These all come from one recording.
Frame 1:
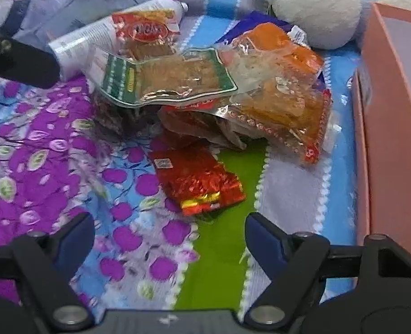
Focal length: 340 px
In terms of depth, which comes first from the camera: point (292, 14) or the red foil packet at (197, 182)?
red foil packet at (197, 182)

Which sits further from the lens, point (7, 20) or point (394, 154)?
point (7, 20)

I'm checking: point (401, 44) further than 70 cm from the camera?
no

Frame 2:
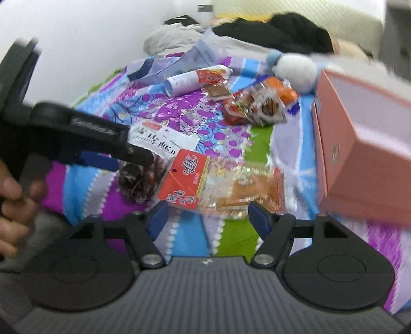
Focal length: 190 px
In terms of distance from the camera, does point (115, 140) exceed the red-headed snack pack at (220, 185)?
no

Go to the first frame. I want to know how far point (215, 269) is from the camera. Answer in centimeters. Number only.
23.3

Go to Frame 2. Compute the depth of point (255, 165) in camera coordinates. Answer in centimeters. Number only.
27.3

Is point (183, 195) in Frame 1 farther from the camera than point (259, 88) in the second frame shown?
no

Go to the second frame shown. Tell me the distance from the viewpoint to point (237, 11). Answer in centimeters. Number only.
146.8

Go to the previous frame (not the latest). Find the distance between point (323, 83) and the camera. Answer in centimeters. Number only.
36.0

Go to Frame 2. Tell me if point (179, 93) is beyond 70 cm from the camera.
no

